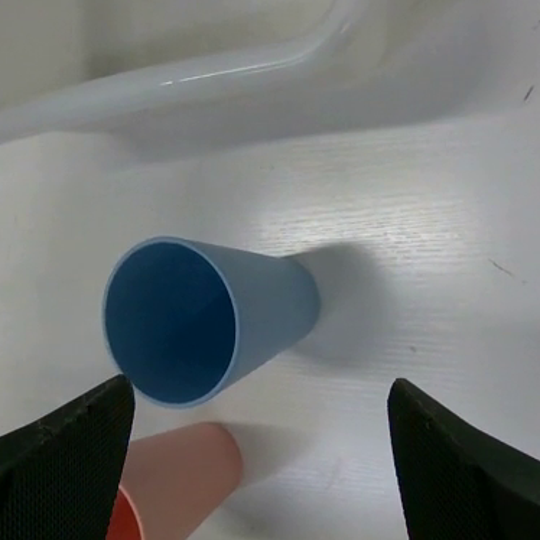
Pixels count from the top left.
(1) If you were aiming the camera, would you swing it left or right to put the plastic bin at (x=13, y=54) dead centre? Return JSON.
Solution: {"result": "left"}
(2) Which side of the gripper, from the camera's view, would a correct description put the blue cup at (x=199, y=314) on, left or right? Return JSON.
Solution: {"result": "left"}
